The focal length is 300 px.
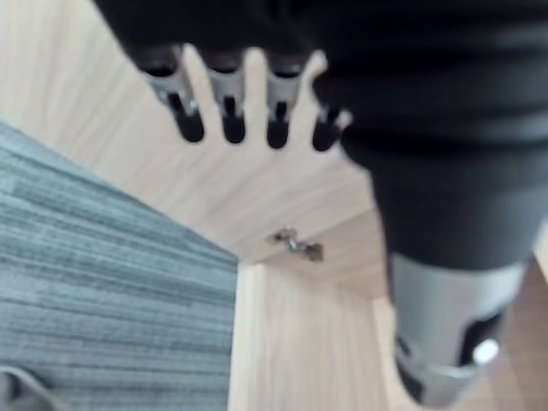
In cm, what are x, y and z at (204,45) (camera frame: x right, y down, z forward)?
(-1.7, -3.8, 7.2)

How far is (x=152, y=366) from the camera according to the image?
41.6 centimetres

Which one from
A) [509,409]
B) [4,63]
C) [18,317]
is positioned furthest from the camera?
[509,409]

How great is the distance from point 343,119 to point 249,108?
0.197m

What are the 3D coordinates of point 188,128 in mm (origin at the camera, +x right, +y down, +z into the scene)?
(-43, -38, 149)

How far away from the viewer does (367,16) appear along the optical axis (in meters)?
0.044

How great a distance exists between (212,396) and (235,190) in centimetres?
32.1

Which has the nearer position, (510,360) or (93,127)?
(93,127)

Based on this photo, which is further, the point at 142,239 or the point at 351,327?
the point at 351,327

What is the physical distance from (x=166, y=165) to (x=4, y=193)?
21.8 centimetres

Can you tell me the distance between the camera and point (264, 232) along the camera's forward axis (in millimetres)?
452

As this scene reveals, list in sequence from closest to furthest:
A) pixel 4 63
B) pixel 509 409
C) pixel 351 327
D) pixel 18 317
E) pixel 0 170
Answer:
1. pixel 4 63
2. pixel 18 317
3. pixel 0 170
4. pixel 509 409
5. pixel 351 327

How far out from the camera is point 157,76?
0.106 meters

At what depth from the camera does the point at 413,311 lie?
1.95 inches

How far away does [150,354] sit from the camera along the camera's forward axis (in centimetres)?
42.0

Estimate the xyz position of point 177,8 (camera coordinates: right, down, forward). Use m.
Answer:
(-0.020, -0.040, 0.061)

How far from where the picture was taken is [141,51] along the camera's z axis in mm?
83

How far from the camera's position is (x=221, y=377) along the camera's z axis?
474mm

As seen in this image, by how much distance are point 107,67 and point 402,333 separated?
12.94 inches

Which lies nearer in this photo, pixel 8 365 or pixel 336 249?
pixel 8 365

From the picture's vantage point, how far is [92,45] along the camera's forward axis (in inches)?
10.61

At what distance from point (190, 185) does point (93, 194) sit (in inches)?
7.00

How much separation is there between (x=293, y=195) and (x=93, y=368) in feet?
1.087
